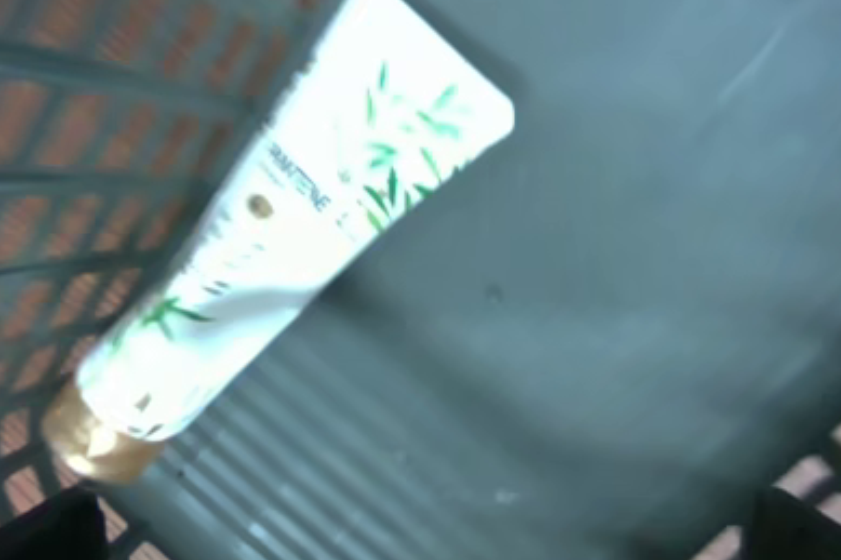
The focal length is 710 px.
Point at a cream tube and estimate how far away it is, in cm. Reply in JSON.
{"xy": [390, 113], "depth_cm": 24.2}
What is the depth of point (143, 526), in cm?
30.9
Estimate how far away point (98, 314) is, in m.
0.277
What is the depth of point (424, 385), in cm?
28.3
